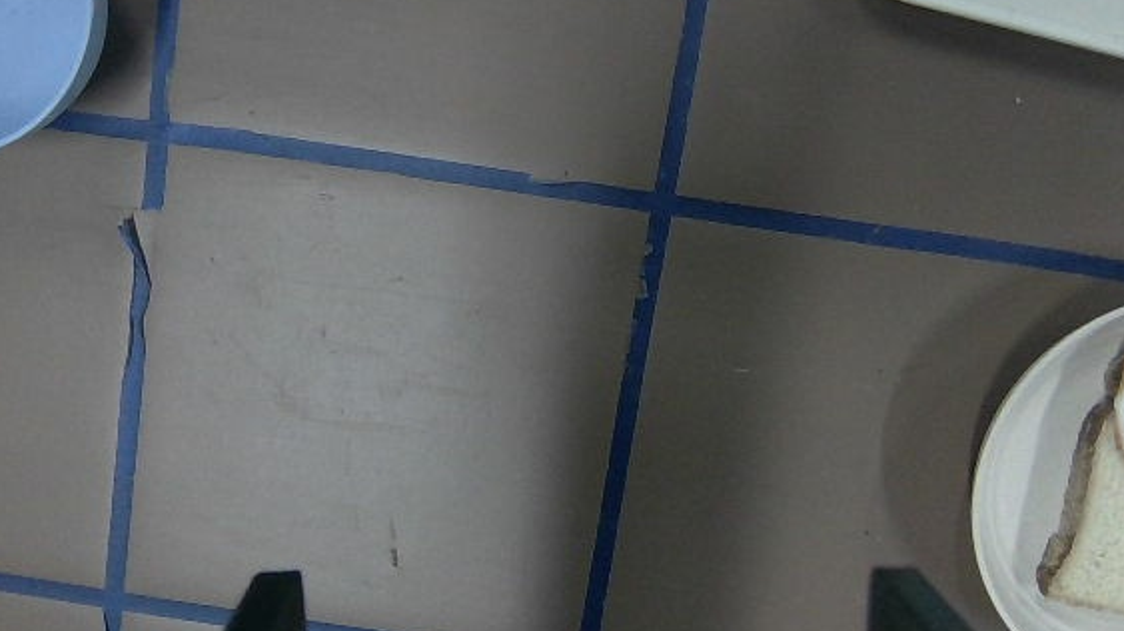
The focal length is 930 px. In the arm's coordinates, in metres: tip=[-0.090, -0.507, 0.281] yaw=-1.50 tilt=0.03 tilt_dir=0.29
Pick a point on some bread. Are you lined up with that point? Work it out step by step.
Bread: pixel (1089, 568)
Going straight down, the gripper lands at: (540, 330)
Gap right in the image ≈ 0.257 m
Gap up in the image ≈ -0.116 m
Image right, in the arm's axes = (cos(yaw), sin(yaw)) = (cos(-1.50), sin(-1.50)) = (0.071, -0.997)
Image up, in the arm's axes = (-sin(yaw), cos(yaw)) = (0.997, 0.071)
Move = gap right × image right + gap up × image up = 0.257 × (0.071, -0.997) + (-0.116) × (0.997, 0.071) = (-0.097, -0.264) m
Goal = tip + move = (-0.090, -0.507) + (-0.097, -0.264) = (-0.187, -0.771) m
Distance to move = √((-0.097)² + (-0.264)²) = 0.281 m
Lined up (within 0.02 m)? 0.281 ≥ 0.02, so no
